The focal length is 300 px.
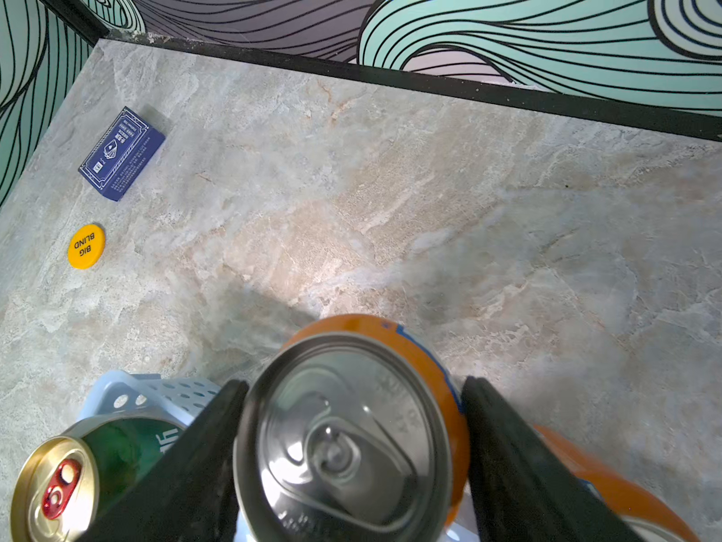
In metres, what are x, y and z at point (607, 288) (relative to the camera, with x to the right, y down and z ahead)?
(0.172, 0.011, 0.220)

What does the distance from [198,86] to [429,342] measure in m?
0.401

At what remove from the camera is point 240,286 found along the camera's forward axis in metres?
0.280

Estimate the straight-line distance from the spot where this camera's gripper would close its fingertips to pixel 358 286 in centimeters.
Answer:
16.5

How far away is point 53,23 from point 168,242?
0.399 metres

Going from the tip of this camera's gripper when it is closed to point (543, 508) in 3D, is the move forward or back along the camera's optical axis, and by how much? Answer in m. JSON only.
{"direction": "back", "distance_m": 0.041}

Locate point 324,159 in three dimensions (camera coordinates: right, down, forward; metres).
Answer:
(-0.037, -0.104, 0.302)

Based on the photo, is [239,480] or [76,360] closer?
[239,480]

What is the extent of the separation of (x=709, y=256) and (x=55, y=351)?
566mm

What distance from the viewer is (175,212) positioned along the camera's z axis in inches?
12.70

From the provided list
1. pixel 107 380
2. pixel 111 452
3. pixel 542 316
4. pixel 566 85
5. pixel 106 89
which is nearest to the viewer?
pixel 111 452

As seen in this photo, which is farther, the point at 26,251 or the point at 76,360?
the point at 26,251

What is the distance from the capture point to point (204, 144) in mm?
344

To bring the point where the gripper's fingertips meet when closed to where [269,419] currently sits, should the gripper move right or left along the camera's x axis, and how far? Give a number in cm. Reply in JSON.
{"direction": "left", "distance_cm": 2.2}

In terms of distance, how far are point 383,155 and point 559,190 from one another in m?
0.149

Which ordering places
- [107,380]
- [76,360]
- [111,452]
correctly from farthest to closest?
[76,360] > [107,380] > [111,452]

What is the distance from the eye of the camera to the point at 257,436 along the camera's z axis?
8.0 cm

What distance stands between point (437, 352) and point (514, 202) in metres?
0.130

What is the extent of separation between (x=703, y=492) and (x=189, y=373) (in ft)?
1.177

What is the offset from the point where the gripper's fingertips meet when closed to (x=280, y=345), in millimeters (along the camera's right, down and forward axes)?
(-66, 9, 160)

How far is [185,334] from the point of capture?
27.8 cm

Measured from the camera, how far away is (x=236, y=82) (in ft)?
1.191

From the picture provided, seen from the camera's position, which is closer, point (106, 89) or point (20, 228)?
point (20, 228)

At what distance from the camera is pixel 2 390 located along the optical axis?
0.304 metres

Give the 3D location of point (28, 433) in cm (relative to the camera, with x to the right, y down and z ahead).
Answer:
(-32.1, 14.6, 28.2)

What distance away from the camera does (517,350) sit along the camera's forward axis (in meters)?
0.220

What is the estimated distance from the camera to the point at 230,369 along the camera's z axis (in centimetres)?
25.9
